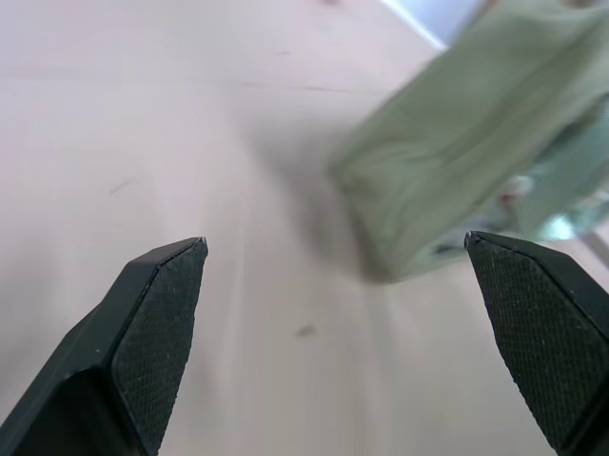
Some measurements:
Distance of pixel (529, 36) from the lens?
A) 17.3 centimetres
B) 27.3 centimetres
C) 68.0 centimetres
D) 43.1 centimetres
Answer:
A) 17.3 centimetres
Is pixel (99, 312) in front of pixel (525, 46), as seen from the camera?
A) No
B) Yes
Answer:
B) Yes
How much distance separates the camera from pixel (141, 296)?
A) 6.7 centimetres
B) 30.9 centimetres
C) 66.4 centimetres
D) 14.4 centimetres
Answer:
A) 6.7 centimetres
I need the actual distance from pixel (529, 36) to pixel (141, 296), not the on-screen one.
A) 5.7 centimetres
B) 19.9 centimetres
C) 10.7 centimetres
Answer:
B) 19.9 centimetres
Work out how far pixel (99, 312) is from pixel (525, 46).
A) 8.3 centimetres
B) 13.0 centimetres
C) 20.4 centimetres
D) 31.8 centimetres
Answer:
C) 20.4 centimetres
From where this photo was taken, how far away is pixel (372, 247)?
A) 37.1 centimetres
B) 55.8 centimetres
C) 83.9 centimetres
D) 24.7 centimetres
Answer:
D) 24.7 centimetres
